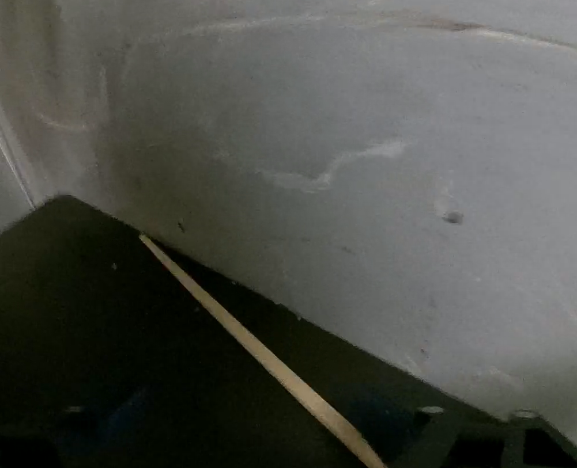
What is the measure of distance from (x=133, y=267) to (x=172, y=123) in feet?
0.352

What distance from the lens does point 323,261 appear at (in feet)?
0.537

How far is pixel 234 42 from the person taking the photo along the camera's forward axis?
0.426ft

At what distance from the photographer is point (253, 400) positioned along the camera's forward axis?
0.545 ft

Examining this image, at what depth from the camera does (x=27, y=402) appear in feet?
0.550

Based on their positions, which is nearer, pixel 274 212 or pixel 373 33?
pixel 373 33

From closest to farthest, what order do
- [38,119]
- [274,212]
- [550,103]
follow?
[550,103], [274,212], [38,119]

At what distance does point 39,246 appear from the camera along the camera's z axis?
0.947 feet

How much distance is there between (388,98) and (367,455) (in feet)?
0.375

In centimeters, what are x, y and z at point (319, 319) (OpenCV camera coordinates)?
(1.4, 3.8, 18.7)

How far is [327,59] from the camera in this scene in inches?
4.44

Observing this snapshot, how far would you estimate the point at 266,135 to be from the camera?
14.6cm

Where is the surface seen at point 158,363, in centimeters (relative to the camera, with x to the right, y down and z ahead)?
(-6.0, 6.0, 18.8)

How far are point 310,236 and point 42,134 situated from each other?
0.278 meters

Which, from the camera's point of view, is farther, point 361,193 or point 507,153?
point 361,193

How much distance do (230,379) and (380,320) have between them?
69mm

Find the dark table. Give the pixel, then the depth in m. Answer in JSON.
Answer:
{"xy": [85, 323], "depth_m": 0.215}

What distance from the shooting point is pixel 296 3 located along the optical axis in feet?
0.353
